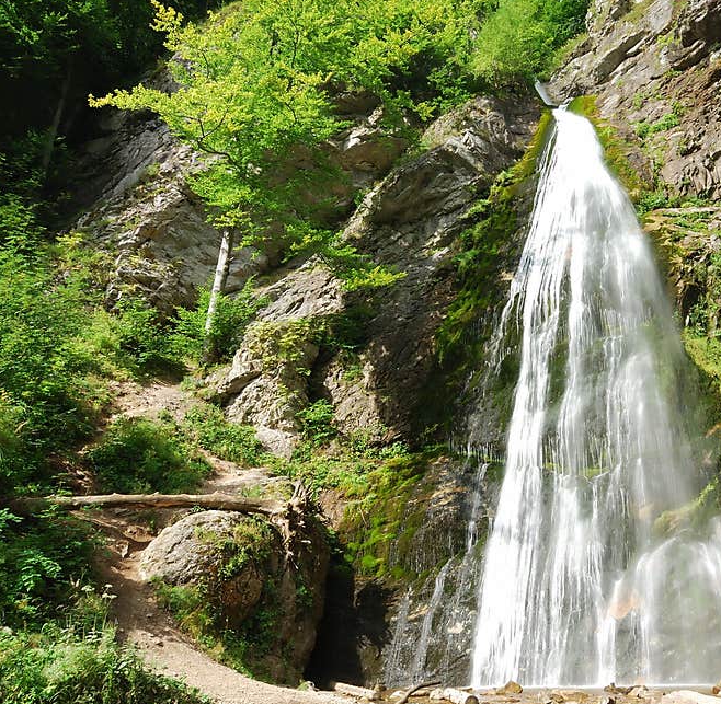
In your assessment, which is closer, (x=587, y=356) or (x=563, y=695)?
(x=563, y=695)

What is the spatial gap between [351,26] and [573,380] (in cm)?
970

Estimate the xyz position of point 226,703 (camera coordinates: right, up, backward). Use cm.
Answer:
(-109, -287, -477)

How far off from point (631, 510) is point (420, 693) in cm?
384

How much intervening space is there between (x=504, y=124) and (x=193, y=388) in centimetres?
1213

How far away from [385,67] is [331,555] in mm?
11887

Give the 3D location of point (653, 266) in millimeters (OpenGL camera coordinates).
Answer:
(5589, 1632, -10930)

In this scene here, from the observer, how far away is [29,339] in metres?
7.97

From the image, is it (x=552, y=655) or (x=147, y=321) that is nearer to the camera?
(x=552, y=655)

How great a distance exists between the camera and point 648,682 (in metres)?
6.53

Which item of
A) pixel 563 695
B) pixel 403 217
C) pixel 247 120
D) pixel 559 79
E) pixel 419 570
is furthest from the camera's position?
pixel 559 79

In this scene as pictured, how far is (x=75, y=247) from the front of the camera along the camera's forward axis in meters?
15.1

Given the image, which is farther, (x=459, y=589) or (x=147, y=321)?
(x=147, y=321)

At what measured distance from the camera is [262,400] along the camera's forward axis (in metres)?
12.2

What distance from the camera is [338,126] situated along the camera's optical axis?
13.6 metres

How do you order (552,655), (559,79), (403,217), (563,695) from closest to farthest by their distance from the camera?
(563,695) → (552,655) → (403,217) → (559,79)

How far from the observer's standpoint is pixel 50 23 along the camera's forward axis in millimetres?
16916

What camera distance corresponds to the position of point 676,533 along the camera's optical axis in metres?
7.67

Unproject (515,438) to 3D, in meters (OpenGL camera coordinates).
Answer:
(2.68, -1.49, -9.95)

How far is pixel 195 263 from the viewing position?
1621 cm

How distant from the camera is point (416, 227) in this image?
15209mm

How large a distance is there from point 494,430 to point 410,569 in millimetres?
2917

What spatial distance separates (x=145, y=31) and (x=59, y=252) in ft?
34.1
